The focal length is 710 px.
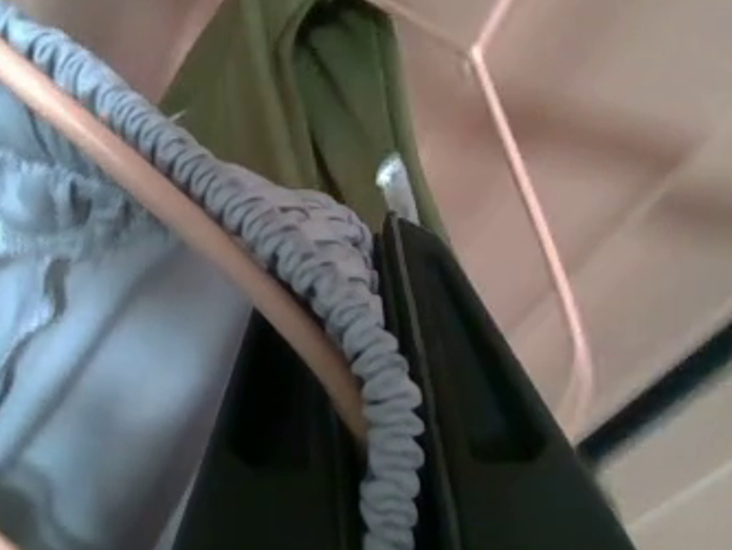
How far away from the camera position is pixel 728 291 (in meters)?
0.70

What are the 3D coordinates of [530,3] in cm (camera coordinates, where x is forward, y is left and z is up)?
(44.2, -9.9, 16.4)

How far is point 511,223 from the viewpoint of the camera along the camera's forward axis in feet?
1.94

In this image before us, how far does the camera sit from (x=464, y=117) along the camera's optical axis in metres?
0.51

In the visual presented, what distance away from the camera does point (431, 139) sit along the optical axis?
527 mm

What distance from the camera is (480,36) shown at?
1.507 feet

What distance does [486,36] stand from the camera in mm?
459

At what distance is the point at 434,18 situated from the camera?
1.488 ft

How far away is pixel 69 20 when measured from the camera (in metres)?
0.46

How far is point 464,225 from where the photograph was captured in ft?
1.93
